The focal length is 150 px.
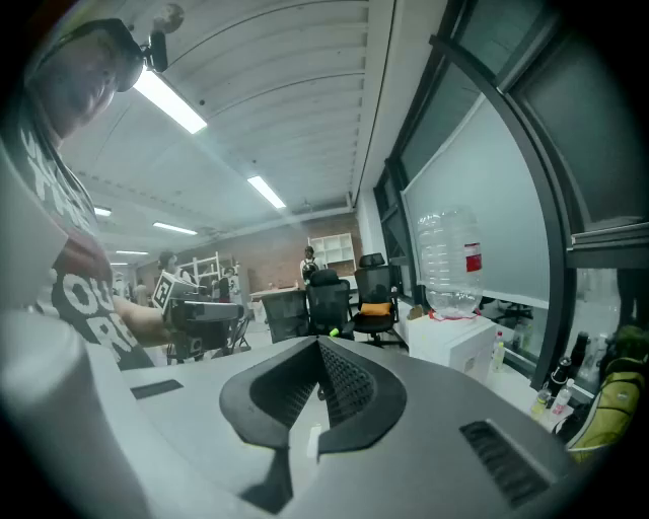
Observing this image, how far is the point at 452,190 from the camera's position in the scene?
982 millimetres

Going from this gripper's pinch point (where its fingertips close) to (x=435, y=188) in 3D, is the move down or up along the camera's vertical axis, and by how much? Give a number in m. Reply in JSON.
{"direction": "up", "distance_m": 0.741}

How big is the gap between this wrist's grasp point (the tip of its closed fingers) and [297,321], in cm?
158.0

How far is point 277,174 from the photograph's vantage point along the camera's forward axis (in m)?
2.387

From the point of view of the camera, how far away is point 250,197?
2.853 metres

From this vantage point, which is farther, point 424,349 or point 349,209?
point 349,209

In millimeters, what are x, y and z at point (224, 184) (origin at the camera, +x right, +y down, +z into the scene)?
(-1735, -1301, 2228)

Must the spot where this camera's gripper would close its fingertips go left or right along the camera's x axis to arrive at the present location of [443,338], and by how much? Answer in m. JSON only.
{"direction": "right", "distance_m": 0.446}

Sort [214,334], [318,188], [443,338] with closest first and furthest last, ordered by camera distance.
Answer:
[214,334], [443,338], [318,188]

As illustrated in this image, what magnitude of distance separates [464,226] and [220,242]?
16.885 feet

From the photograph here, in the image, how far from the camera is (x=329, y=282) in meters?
1.623

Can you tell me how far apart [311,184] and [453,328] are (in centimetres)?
315.8

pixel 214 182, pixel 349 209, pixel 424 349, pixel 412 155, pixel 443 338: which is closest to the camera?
pixel 443 338

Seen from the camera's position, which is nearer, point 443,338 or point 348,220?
point 443,338

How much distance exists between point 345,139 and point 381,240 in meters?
1.826

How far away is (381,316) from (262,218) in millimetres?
3648

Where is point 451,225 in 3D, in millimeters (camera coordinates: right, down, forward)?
(447, -121, 442)

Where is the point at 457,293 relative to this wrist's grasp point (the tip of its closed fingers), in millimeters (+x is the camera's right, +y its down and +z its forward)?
(491, 70, 341)

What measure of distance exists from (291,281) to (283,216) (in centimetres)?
169.7

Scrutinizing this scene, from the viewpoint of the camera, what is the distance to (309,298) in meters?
1.683

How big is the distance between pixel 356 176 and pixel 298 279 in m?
2.741

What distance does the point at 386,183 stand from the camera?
8.406 feet

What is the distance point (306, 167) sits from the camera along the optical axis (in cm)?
233.8

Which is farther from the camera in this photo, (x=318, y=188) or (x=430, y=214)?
(x=318, y=188)

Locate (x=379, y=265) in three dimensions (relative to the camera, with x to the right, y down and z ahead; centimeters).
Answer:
(71.7, 6.9, 192.9)

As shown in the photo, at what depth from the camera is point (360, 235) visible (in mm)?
3855

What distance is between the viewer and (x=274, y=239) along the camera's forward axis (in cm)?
399.3
